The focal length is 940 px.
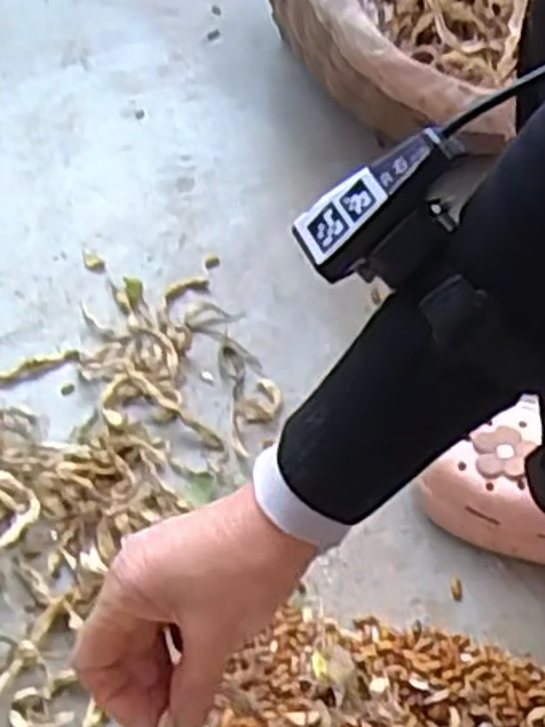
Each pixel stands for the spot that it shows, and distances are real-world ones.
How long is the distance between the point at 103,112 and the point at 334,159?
9.89 inches

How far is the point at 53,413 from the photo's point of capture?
0.772 metres

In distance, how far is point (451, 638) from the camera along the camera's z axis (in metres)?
0.659

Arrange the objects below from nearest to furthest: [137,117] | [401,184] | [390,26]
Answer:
[401,184] < [390,26] < [137,117]

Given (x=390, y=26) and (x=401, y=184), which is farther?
(x=390, y=26)

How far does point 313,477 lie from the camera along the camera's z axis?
376 mm

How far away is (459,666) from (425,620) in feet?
0.129

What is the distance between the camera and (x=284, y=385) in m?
0.778

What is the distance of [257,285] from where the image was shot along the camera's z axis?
84.6 cm

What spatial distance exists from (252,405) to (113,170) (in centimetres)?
31.3

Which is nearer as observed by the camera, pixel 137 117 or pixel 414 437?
pixel 414 437

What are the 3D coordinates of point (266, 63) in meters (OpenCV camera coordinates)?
(-0.006, -0.334, 1.022)

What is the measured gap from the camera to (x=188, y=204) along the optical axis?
0.902 m

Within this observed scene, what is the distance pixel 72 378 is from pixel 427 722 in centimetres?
38.4

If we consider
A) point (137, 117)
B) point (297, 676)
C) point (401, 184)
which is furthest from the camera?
point (137, 117)

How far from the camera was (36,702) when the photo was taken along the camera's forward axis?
2.104 feet

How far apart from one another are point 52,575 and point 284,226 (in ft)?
1.245

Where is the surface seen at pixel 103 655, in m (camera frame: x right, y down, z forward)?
(-0.073, 0.126, 0.420)

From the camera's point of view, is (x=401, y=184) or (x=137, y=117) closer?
(x=401, y=184)

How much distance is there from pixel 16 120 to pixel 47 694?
1.904 ft

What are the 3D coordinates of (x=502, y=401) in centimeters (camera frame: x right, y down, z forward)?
(9.0, 1.4, 36.5)

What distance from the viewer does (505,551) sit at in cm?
68.4

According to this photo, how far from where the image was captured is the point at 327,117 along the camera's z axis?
94.2 centimetres
